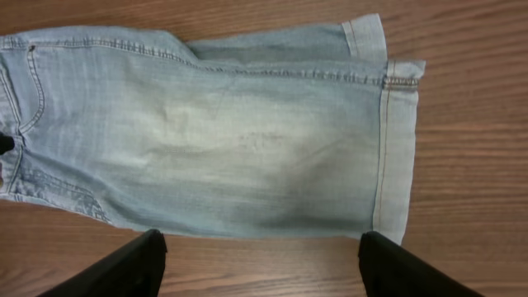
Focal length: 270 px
(1) Give the horizontal offset in the image from the fingertips to the denim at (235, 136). Use cm.
Solution: Left: 3.0 centimetres.
(2) Still short of the denim after the jaws advance 44 centimetres straight ahead? True or false?
Solution: False.
